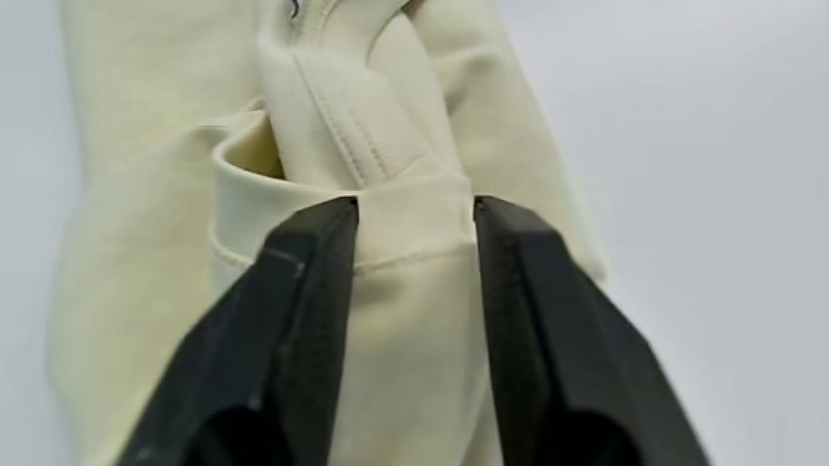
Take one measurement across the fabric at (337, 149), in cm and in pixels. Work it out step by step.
Actual size: about 14.0 cm
Edge pixels: (87, 162), (552, 139)
Apparent size = sqrt((552 - 87)^2 + (162 - 139)^2) = 466 px
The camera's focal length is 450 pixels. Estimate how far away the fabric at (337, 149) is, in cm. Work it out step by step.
Distance from the camera = focal length * actual size / apparent size = 450 * 14.0 / 466 = 13.5 cm
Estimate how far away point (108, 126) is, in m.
0.133
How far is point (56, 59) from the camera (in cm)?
14.7
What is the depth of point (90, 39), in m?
0.145
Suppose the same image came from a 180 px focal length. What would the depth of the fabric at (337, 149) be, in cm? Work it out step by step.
Distance from the camera = focal length * actual size / apparent size = 180 * 14.0 / 466 = 5.4 cm
